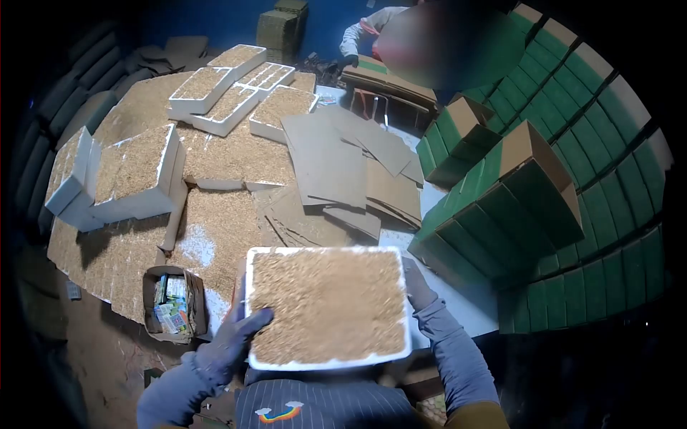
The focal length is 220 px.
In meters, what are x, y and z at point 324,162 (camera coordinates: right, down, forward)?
(-0.066, -0.178, 0.650)

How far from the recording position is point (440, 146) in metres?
0.82

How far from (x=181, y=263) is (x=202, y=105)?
1.765 ft

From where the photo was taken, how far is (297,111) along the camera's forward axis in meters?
0.69

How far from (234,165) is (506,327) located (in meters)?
1.19

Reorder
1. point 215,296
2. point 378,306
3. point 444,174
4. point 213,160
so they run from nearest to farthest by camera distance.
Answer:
point 378,306 → point 215,296 → point 213,160 → point 444,174

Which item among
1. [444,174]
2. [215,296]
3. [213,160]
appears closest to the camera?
[215,296]

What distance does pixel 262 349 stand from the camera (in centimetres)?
24.8

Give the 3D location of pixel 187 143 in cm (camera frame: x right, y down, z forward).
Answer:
(-59.3, -29.0, 62.4)

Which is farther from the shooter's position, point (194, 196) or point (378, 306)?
point (194, 196)

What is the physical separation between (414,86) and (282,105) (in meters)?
0.59

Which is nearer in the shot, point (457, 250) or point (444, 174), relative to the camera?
point (457, 250)

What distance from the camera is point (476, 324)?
68.4 centimetres

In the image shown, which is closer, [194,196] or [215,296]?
[215,296]

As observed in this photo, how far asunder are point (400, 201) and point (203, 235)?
2.178 ft

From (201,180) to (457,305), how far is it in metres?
1.00

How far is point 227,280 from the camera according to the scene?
54.1 centimetres

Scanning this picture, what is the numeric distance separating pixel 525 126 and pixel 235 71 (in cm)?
100.2

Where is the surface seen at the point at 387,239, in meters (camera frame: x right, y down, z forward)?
(0.141, 0.064, 0.740)

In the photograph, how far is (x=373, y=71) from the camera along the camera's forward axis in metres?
0.82

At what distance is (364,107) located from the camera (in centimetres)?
86.7

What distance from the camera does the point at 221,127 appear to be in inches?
24.51

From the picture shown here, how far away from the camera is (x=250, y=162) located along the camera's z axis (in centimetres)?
64.2
